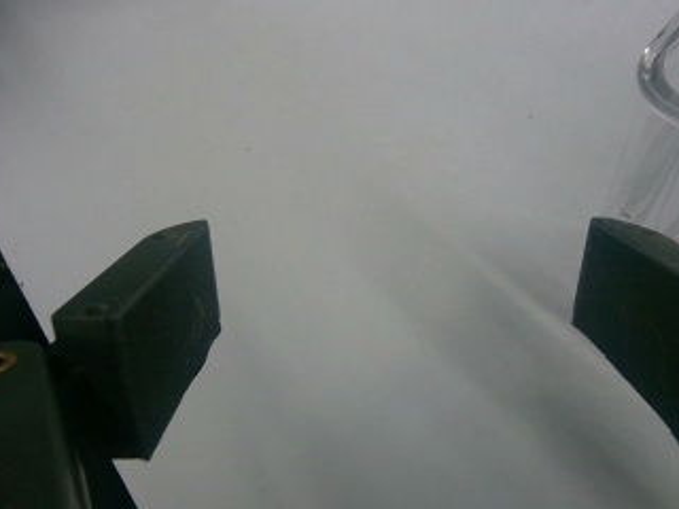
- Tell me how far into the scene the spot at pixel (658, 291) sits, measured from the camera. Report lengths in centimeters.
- 7.2 centimetres
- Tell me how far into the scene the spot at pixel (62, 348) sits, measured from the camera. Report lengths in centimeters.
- 7.2 centimetres
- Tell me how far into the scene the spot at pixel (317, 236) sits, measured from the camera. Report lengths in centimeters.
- 16.9 centimetres
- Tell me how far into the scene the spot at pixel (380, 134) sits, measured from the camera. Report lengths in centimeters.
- 17.6 centimetres
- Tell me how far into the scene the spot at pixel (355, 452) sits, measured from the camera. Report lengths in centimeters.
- 13.7 centimetres
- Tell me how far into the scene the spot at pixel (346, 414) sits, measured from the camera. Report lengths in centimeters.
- 14.2 centimetres
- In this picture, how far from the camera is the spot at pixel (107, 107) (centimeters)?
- 23.9 centimetres
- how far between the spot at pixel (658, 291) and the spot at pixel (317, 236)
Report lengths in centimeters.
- 11.5 centimetres
